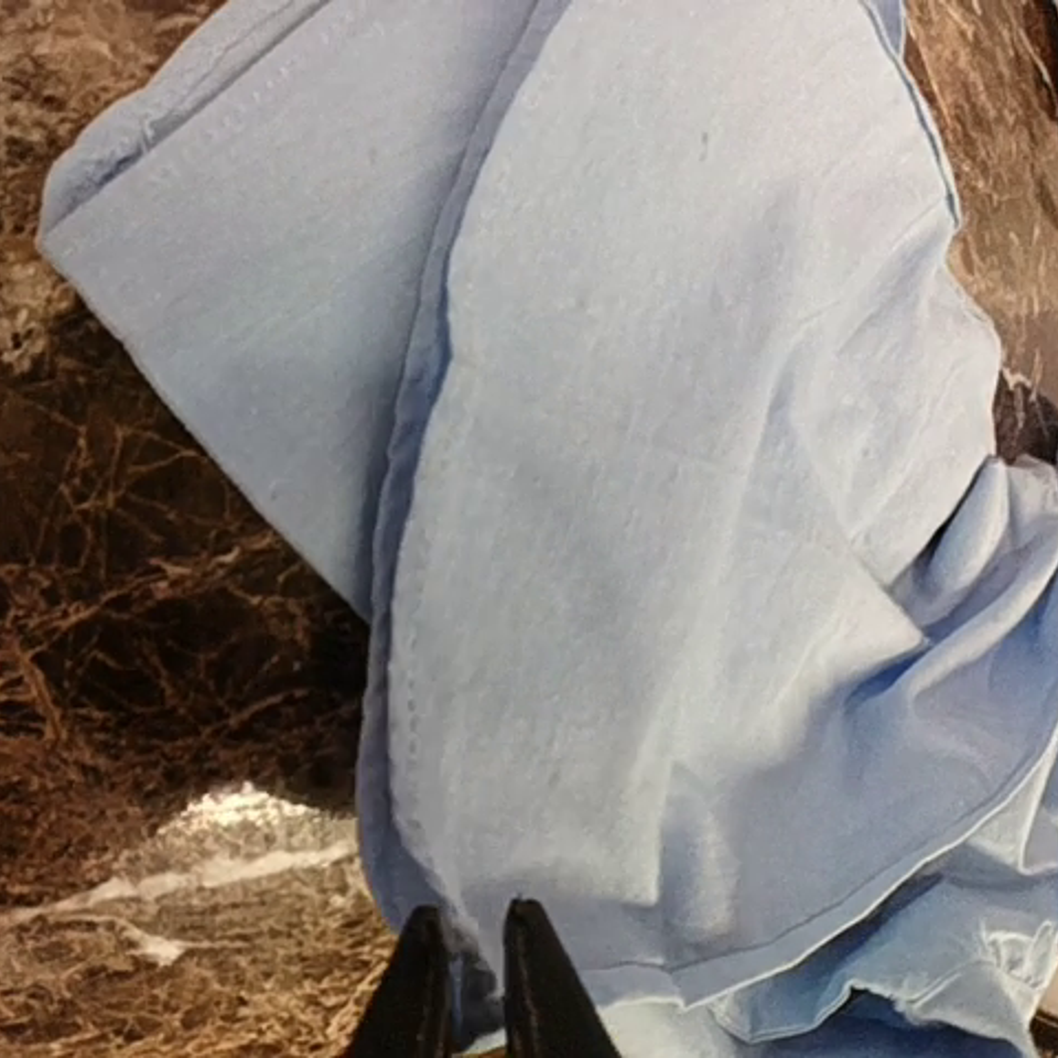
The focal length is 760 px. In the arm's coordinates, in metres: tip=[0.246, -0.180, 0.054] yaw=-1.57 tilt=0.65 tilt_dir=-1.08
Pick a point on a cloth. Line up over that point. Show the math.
Cloth: at (558, 307)
Spot straight below the gripper: (409, 873)
Offset right in the picture: about 0.042 m
Offset up in the picture: about 0.088 m
Picture right, in the arm's axes = (cos(yaw), sin(yaw)) = (cos(-1.57), sin(-1.57)) = (0.001, -1.000)
Picture up, in the arm's axes = (-sin(yaw), cos(yaw)) = (1.000, 0.001)
Move = offset right * picture right + offset up * picture up = 0.042 * (0.001, -1.000) + 0.088 * (1.000, 0.001) = (0.088, -0.042) m
New position = tip + move = (0.246, -0.180) + (0.088, -0.042) = (0.334, -0.222) m
Length of the move = sqrt(0.088^2 + (-0.042)^2) = 0.098 m
Lined up before moving (within 0.02 m)? 0.098 >= 0.02, so no
